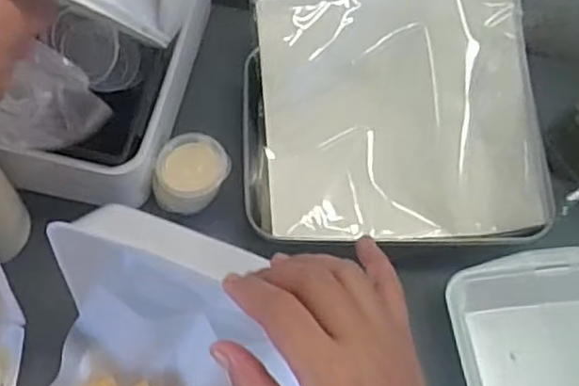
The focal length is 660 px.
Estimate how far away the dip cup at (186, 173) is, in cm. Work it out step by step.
Endpoints: (191, 132), (191, 215)
Physical span ≈ 7.1 cm
Apparent span = 215 - 132 = 83 px
Depth = focal length × physical span / apparent span = 660 × 7.1 / 83 = 56.5 cm
